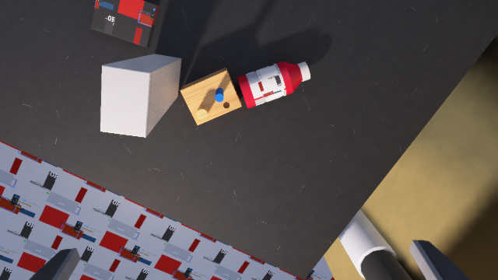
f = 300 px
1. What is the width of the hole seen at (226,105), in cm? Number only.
1.1
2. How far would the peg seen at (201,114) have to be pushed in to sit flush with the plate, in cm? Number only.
2.3
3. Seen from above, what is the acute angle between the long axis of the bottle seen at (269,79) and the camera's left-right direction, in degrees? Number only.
19
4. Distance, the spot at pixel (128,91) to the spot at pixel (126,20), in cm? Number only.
23.5
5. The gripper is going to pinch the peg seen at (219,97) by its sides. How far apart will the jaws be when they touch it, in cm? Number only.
1.2
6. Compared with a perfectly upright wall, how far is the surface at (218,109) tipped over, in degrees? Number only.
90
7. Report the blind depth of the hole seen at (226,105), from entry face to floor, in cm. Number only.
1.0
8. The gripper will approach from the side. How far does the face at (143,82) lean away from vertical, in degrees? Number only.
90
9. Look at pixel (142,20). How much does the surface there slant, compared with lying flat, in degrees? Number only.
0
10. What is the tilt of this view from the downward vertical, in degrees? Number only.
19
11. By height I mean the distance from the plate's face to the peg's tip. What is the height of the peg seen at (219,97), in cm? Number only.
5.5
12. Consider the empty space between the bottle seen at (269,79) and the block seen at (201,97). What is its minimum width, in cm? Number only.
0.8
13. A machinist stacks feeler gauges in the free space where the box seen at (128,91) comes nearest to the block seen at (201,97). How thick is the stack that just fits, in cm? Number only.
0.9
